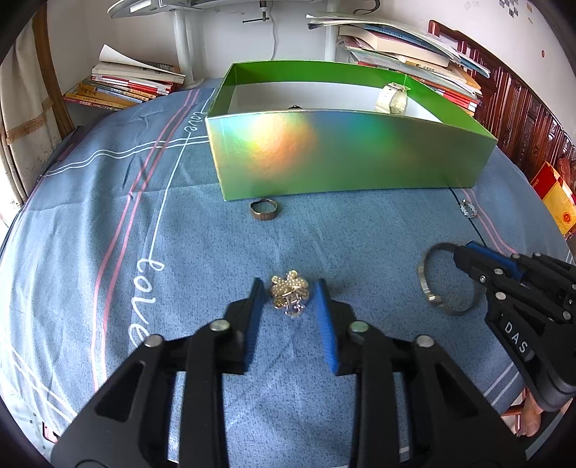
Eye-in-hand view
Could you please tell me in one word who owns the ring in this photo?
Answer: Unknown
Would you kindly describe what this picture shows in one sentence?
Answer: A black gripper reaches towards a small ornate piece of jewellery on a blue cloth, with a ring, a dark bangle and an open green box nearby and stacks of papers or books behind.
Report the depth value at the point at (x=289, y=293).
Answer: Around 12.0 cm
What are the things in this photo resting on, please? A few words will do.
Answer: A blue patterned cloth
